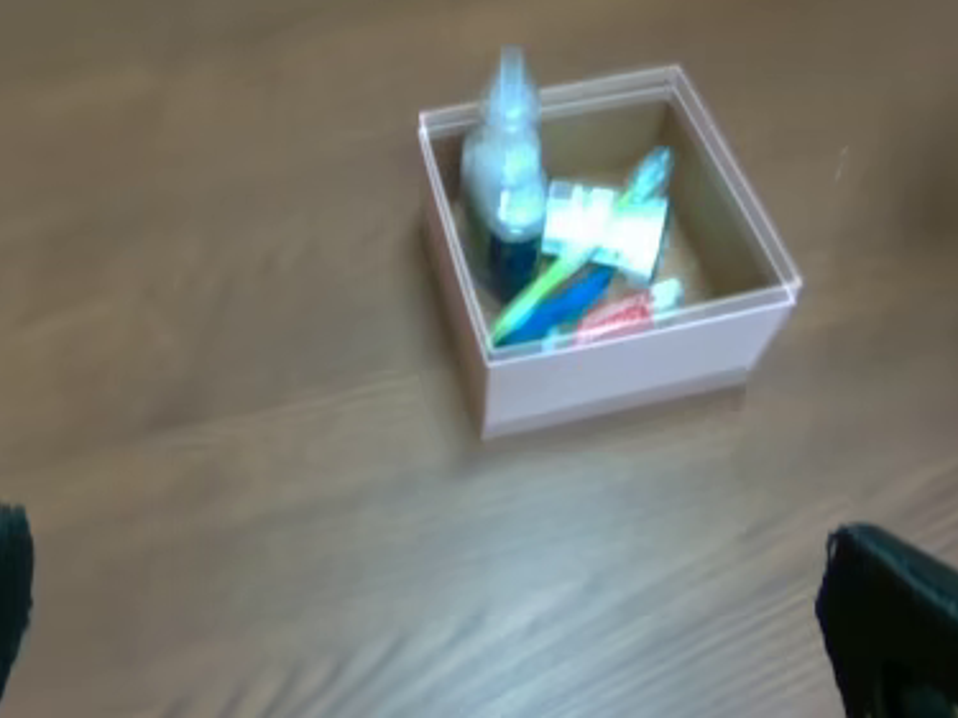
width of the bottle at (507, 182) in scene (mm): 48
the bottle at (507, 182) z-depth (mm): 502
